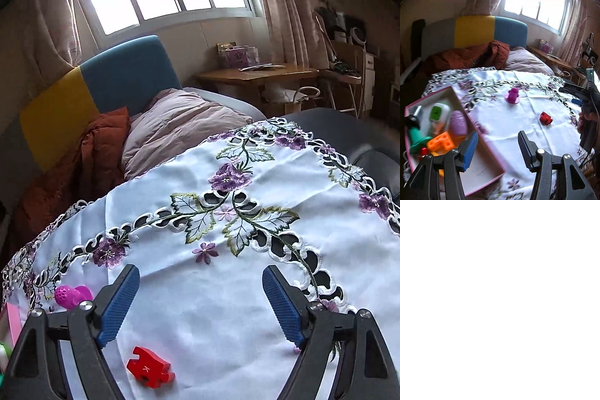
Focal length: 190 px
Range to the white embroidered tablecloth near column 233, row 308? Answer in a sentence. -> From where the picture was taken, the white embroidered tablecloth near column 233, row 308 is about 16.0cm away.
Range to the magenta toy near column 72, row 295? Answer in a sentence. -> From where the picture was taken, the magenta toy near column 72, row 295 is about 17.8cm away.
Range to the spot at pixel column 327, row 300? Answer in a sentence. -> From where the picture was taken, the spot at pixel column 327, row 300 is about 13.4cm away.
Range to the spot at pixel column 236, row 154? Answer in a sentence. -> From where the picture was taken, the spot at pixel column 236, row 154 is about 32.2cm away.
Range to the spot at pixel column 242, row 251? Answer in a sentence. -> From where the picture was taken, the spot at pixel column 242, row 251 is about 20.1cm away.
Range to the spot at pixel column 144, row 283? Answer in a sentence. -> From where the picture was taken, the spot at pixel column 144, row 283 is about 20.2cm away.
